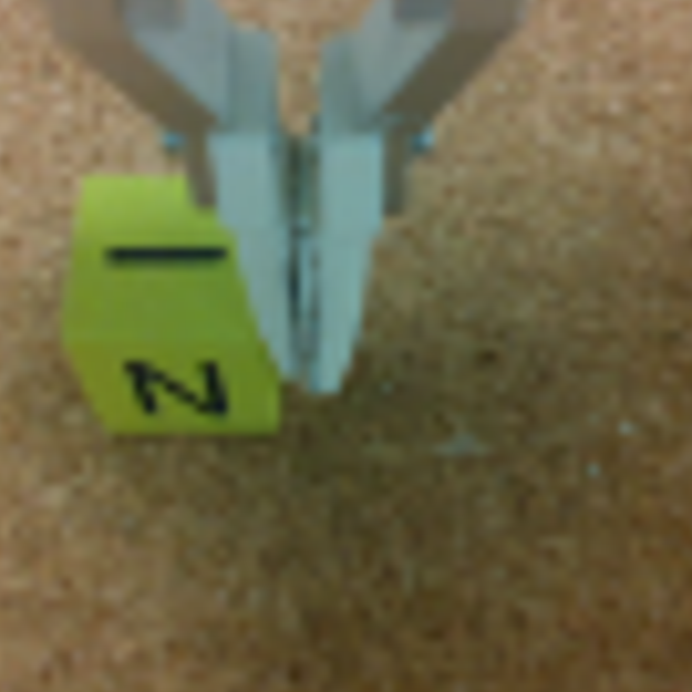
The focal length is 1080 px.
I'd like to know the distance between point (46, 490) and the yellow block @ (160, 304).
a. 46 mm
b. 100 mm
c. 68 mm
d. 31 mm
a
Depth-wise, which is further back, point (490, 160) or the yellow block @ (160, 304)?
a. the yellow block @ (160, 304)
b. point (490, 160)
b
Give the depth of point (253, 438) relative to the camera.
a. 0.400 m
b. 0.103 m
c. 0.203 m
c
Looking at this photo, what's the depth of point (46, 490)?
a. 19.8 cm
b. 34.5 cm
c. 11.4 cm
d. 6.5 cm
a
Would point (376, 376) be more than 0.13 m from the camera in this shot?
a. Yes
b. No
a
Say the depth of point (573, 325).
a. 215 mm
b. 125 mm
a
